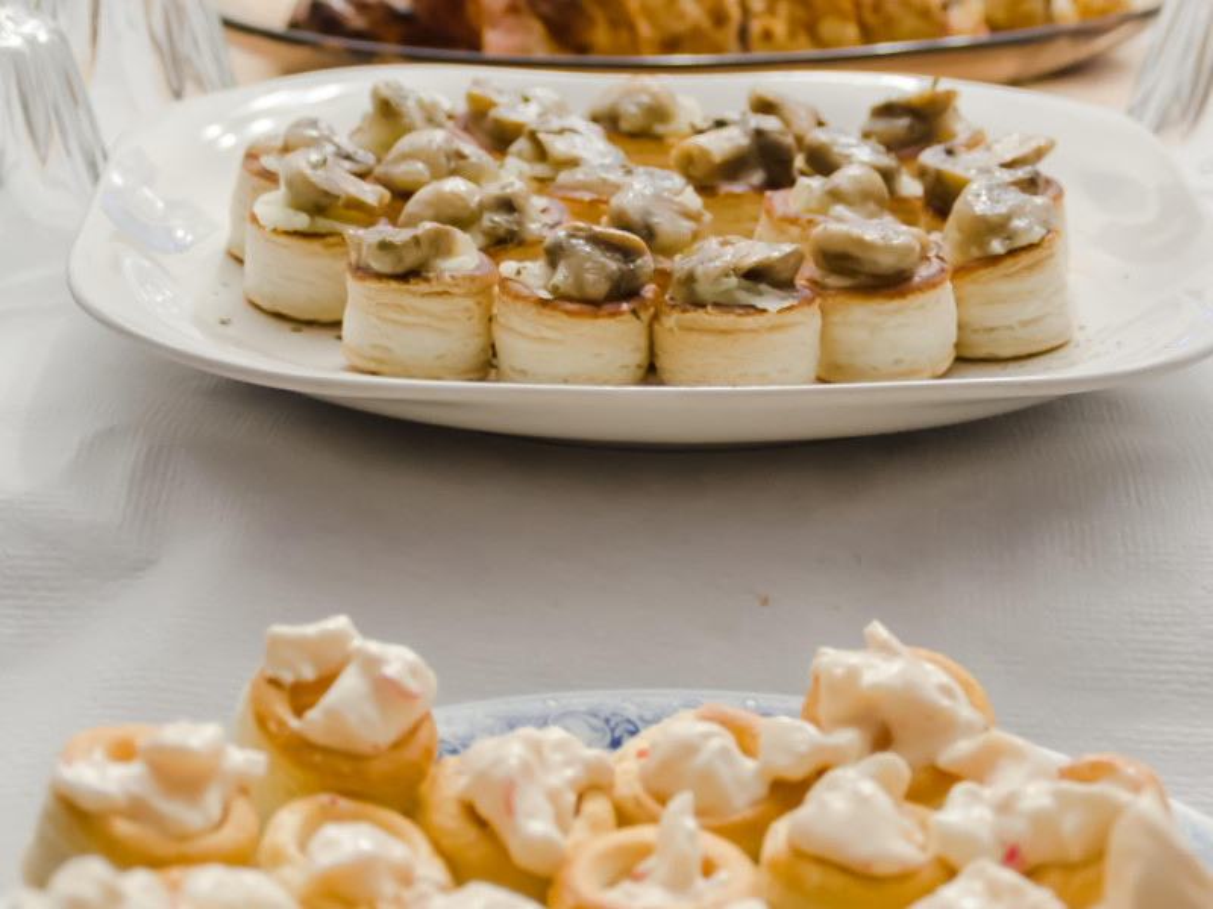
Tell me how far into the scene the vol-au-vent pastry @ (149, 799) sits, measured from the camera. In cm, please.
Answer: 38.1 cm
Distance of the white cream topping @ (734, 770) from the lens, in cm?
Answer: 40.7 cm
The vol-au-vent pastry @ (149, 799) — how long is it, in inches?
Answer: 1.7 in
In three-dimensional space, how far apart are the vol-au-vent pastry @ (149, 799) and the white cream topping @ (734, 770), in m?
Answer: 0.111 m
